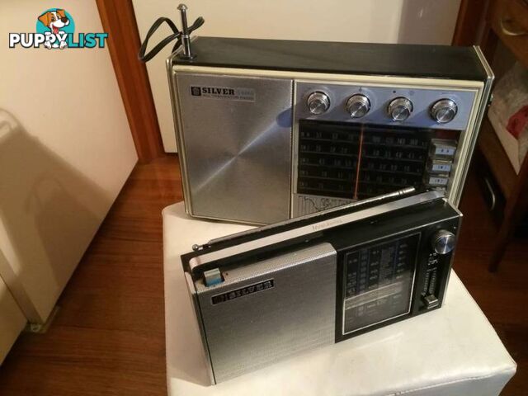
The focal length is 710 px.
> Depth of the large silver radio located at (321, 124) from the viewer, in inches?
27
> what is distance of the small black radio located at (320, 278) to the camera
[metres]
0.60
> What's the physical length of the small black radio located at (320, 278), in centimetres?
24
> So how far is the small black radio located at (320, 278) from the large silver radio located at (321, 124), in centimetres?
17
